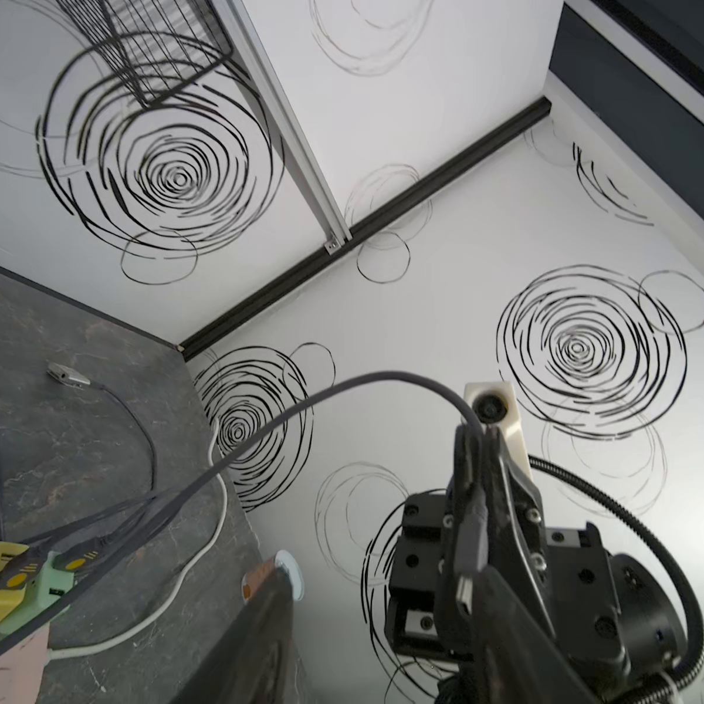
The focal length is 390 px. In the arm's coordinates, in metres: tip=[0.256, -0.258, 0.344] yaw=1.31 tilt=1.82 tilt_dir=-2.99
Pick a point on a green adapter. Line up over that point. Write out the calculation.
Green adapter: pixel (35, 588)
Where the gripper would land: left of the image
Gap right in the image ≈ -0.052 m (as if seen from straight overhead; perspective puts the point's pixel right of the landing spot)
Gap up in the image ≈ 0.178 m
Image right, in the arm's axes = (cos(yaw), sin(yaw)) = (cos(1.31), sin(1.31)) = (0.258, 0.966)
Image up, in the arm's axes = (-sin(yaw), cos(yaw)) = (-0.966, 0.258)
Move = gap right × image right + gap up × image up = -0.052 × (0.258, 0.966) + 0.178 × (-0.966, 0.258) = (-0.185, -0.004) m
Goal = tip + move = (0.256, -0.258) + (-0.185, -0.004) = (0.071, -0.262) m
Distance to move = √((-0.185)² + (-0.004)²) = 0.185 m
Lined up before moving (within 0.02 m)? 0.185 ≥ 0.02, so no
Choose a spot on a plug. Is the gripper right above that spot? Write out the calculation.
Plug: pixel (471, 549)
Where the gripper would land: left of the image
Gap right in the image ≈ 0.027 m
Gap up in the image ≈ 0.045 m
Image right, in the arm's axes = (cos(yaw), sin(yaw)) = (cos(1.31), sin(1.31)) = (0.258, 0.966)
Image up, in the arm's axes = (-sin(yaw), cos(yaw)) = (-0.966, 0.258)
Move = gap right × image right + gap up × image up = 0.027 × (0.258, 0.966) + 0.045 × (-0.966, 0.258) = (-0.037, 0.038) m
Goal = tip + move = (0.256, -0.258) + (-0.037, 0.038) = (0.219, -0.220) m
Distance to move = √((-0.037)² + 0.038²) = 0.053 m
Lined up (within 0.02 m)? 0.053 ≥ 0.02, so no
